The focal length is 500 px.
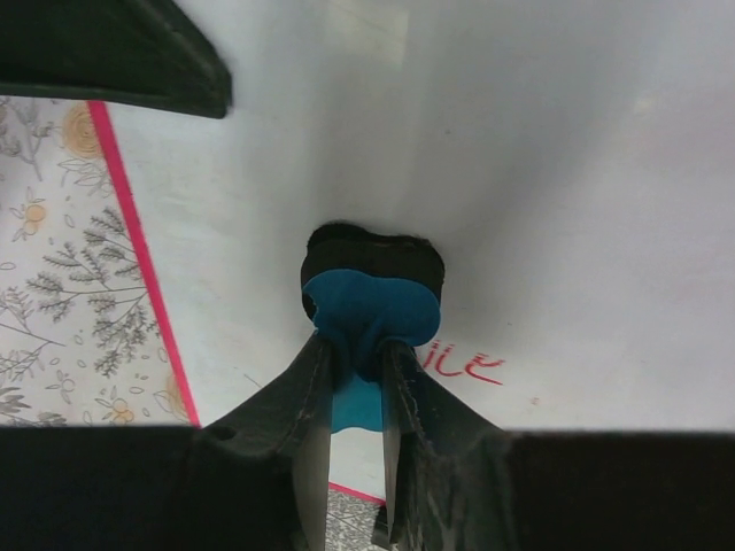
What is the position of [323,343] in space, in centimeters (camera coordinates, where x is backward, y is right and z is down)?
(-12.7, -1.1, 1.8)

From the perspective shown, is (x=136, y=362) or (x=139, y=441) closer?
(x=139, y=441)

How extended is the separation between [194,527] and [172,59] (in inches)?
3.99

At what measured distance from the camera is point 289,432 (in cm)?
7.3

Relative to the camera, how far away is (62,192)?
0.32 meters

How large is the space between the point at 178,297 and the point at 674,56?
0.573ft

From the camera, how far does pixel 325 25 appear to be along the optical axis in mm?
101

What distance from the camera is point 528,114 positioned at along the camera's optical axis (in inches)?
3.97

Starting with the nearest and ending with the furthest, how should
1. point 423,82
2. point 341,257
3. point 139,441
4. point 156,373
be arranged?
point 139,441, point 423,82, point 341,257, point 156,373

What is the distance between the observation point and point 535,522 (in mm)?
29

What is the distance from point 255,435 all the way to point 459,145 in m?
0.07

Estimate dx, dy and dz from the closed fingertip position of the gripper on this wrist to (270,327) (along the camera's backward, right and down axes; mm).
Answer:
(-38, -34, 1)

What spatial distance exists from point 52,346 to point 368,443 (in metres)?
0.22

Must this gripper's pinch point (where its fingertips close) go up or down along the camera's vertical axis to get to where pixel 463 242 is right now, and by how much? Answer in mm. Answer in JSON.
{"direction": "up", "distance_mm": 28}

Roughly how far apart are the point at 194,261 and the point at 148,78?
7.6 centimetres

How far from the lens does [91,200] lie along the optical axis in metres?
0.32

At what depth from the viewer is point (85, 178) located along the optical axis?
0.32 meters

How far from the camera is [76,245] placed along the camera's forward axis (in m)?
0.32

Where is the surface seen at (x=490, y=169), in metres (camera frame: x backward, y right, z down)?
(-0.112, 0.028, -0.024)

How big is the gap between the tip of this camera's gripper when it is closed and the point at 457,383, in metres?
0.04

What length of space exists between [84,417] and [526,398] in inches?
10.82

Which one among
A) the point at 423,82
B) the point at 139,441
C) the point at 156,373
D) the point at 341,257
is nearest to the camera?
the point at 139,441

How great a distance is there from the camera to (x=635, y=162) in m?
0.10

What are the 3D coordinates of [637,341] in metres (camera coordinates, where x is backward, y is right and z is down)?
(-0.133, 0.072, 0.018)

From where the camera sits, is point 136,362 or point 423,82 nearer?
point 423,82

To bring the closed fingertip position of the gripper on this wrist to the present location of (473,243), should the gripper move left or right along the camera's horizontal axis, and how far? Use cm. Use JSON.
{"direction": "right", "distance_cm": 3.0}
